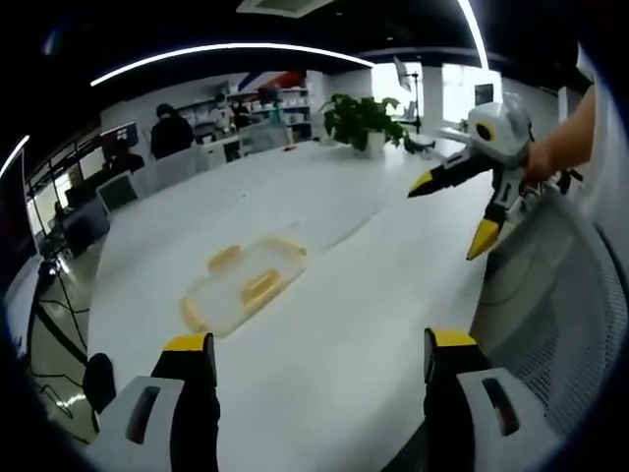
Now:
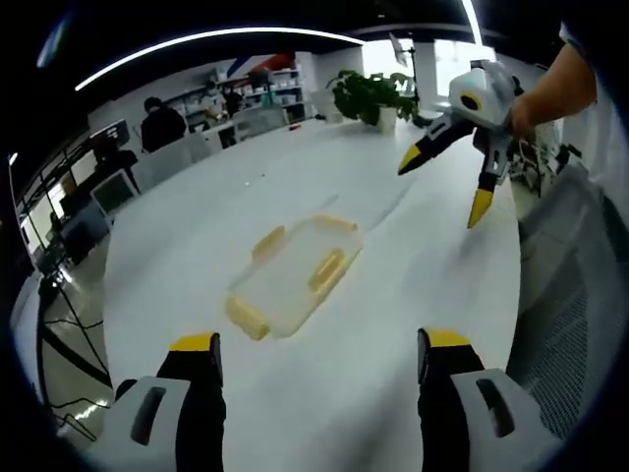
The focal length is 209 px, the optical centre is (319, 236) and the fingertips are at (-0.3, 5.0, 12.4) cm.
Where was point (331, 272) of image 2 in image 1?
[264, 289]
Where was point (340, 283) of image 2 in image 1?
[275, 299]
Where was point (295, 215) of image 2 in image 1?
[257, 235]
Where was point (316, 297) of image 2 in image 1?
[248, 309]
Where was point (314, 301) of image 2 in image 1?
[247, 312]
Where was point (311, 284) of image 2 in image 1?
[243, 297]
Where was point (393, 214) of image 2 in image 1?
[346, 241]
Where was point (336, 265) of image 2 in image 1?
[270, 283]
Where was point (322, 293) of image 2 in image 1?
[254, 307]
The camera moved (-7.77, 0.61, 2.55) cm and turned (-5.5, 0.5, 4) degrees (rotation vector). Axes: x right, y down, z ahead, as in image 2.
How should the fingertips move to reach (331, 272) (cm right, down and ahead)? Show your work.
Same point in image 1: (264, 289)
Lens distortion: small
Without the rotation = (264, 289) rotated by (5.5, -0.5, -4) degrees = (266, 272)
Shift in x = 266 − 331 = -65 px
Pixels from centre = 266 − 319 = -53 px
Depth = (focal length × move right − pixels from centre × move ahead) ÷ shift = (209 × (-7.77) − (-53) × 2.55) ÷ (-65) = (-1623.93 − (-135.15)) ÷ (-65) = -1488.78 ÷ (-65) = 22.9 cm
Right of the camera = (x − centre x) × depth ÷ focal length = (331 − 319) × 22.9 ÷ 209 = 1.3 cm
Down from the camera = (y − centre y) × depth ÷ focal length = (272 − 236) × 22.9 ÷ 209 = 3.9 cm
Offset = (right, down, depth) − fingertips = (1.3, 3.9, 22.9) − (-0.3, 5.0, 12.4) = (1.6, -1.1, 10.5) cm
Between the fingers? no
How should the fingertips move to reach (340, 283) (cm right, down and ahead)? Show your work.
Same point in image 1: (275, 299)
Lens distortion: small
Without the rotation = (275, 299) rotated by (5.5, -0.5, -4) degrees = (278, 281)
Shift in x = 278 − 340 = -62 px
Pixels from centre = 278 − 319 = -41 px
Depth = (focal length × move right − pixels from centre × move ahead) ÷ shift = (209 × (-7.77) − (-41) × 2.55) ÷ (-62) = (-1623.93 − (-104.55)) ÷ (-62) = -1519.38 ÷ (-62) = 24.5 cm
Right of the camera = (x − centre x) × depth ÷ focal length = (340 − 319) × 24.5 ÷ 209 = 2.5 cm
Down from the camera = (y − centre y) × depth ÷ focal length = (283 − 236) × 24.5 ÷ 209 = 5.5 cm
Offset = (right, down, depth) − fingertips = (2.5, 5.5, 24.5) − (-0.3, 5.0, 12.4) = (2.8, 0.5, 12.1) cm
Between the fingers? no
